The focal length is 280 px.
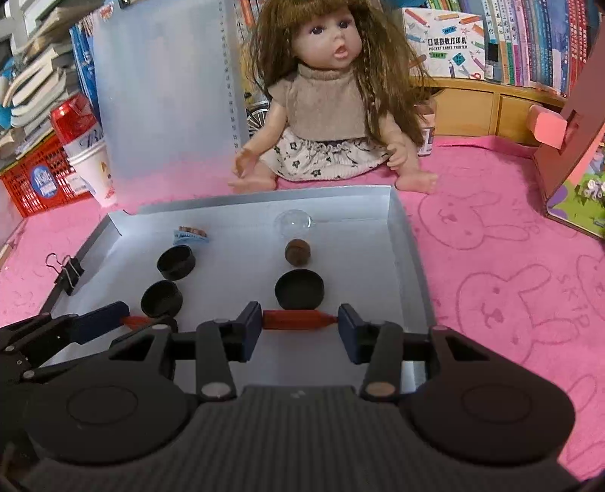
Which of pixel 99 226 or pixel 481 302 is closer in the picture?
pixel 481 302

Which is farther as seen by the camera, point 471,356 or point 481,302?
point 481,302

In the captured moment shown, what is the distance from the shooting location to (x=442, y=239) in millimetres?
214

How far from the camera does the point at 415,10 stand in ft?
0.790

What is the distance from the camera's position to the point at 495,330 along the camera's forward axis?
0.147 metres

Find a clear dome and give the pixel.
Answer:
[293,223]

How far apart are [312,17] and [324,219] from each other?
18.8 cm

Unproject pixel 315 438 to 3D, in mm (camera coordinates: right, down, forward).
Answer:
(3, 36, 42)

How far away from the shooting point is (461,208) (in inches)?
9.37

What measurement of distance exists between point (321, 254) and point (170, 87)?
0.278 meters

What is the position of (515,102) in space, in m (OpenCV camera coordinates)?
(0.308, -0.196, 0.276)

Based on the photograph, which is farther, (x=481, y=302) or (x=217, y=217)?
(x=217, y=217)

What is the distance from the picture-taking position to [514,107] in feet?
0.920

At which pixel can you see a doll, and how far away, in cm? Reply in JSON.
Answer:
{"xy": [329, 114], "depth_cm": 27.5}

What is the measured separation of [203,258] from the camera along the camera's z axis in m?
0.232

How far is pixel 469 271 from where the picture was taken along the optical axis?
0.610 ft

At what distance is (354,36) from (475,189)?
19.9 cm

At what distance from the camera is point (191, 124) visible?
0.305m

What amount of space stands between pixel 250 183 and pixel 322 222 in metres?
0.100

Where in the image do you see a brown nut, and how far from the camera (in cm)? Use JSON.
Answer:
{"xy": [298, 252], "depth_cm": 20.8}
